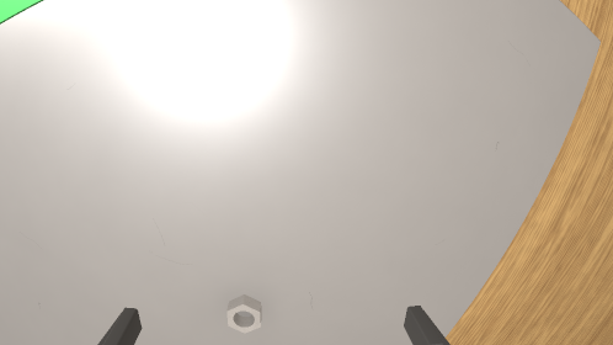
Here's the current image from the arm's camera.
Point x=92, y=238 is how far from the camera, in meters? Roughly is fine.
Roughly 0.25 m
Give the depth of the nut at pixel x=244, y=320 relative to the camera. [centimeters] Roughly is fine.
Roughly 27 cm
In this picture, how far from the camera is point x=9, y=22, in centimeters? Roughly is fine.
Roughly 20 cm
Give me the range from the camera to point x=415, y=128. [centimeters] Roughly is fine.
Roughly 24 cm
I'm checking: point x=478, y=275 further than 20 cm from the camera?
Yes
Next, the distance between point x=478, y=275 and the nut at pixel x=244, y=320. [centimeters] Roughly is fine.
Roughly 20 cm
